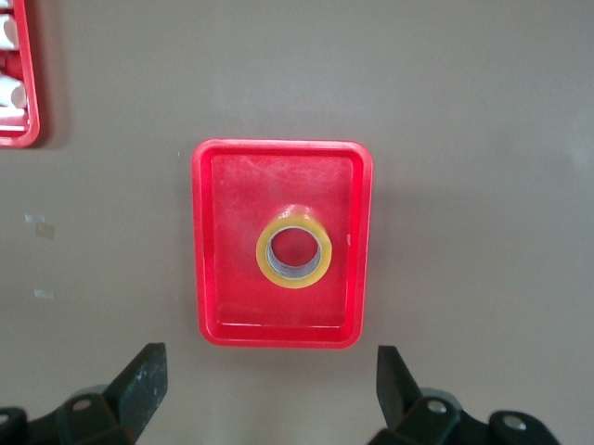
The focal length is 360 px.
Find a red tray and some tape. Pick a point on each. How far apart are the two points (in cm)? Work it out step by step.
Red tray: at (248, 183), depth ≈ 56.1 cm
Tape: at (285, 275), depth ≈ 54.8 cm
Difference across the image ≈ 15.4 cm
Depth difference = 56.1 − 54.8 = 1.3 cm
Distance = √(difference across the image² + depth difference²) = √(15.4² + 1.3²) = 15.5 cm
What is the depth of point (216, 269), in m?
0.592
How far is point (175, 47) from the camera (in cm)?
51.9
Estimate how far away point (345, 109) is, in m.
0.534
